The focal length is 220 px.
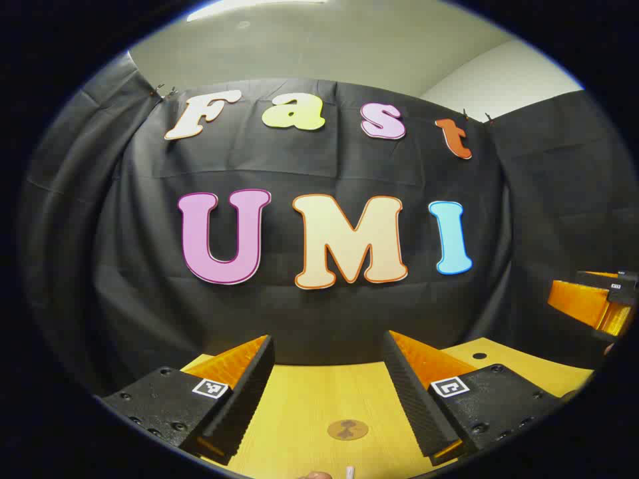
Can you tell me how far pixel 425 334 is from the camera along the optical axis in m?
0.623

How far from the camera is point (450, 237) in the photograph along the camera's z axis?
0.652m

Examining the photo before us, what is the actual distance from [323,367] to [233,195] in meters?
0.675

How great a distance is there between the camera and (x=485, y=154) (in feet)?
2.450

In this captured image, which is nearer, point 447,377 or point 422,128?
point 447,377

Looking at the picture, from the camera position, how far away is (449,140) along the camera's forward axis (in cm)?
72.5

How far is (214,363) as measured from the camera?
0.092 metres

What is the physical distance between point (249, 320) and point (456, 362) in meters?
0.605

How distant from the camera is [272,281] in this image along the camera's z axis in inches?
23.23

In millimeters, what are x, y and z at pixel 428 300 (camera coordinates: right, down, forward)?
(364, 232, 630)

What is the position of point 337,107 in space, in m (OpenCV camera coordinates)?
(0.060, -0.586, 0.689)

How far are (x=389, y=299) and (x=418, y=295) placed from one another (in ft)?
0.350

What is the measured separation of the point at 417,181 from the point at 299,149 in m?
0.424

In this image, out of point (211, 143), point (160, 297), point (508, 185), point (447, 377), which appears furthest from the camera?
point (508, 185)

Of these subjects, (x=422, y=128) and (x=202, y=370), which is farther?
(x=422, y=128)

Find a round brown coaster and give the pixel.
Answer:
(347,430)

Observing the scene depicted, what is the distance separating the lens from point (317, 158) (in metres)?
0.648

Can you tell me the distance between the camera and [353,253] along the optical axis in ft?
2.034
